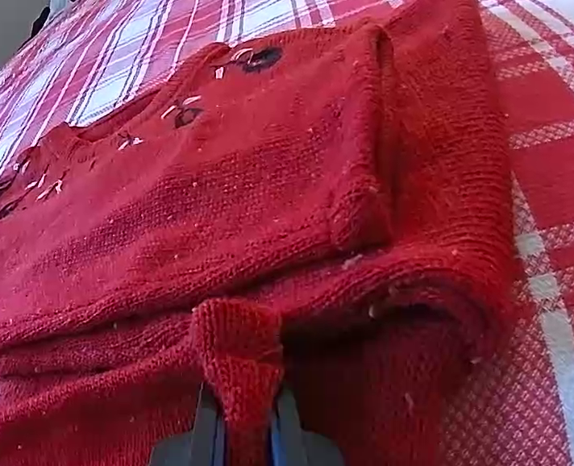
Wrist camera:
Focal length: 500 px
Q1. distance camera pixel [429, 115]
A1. around 14.4 cm

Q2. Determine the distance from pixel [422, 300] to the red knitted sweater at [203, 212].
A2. around 8.2 cm

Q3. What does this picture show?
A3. A gripper is pinching a folded red knitted garment that lies on a red and white checked cloth.

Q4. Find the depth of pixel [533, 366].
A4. around 10.2 cm

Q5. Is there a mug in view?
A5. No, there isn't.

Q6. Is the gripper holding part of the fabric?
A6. Yes, a bit of the fabric is pinched between its jaws.

